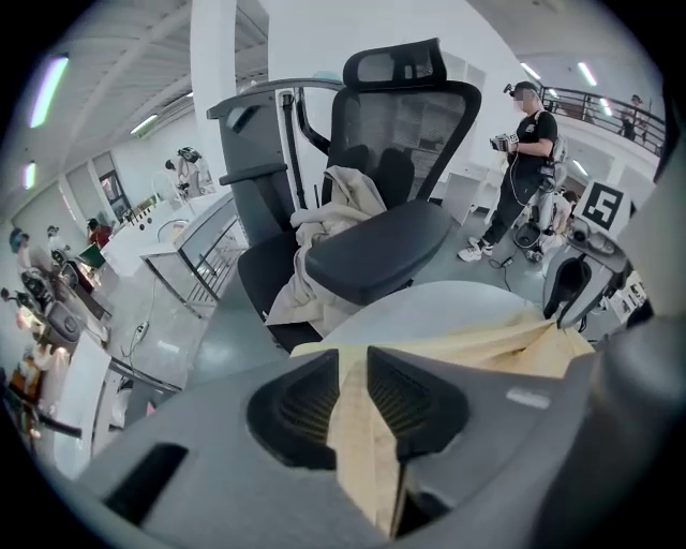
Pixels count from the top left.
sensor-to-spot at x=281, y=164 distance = 531 mm.
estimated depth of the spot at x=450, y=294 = 202 mm.
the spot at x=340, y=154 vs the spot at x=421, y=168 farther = The spot at x=340, y=154.
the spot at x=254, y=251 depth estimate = 587 mm.
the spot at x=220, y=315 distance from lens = 890 mm.
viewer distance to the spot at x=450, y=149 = 325 mm.
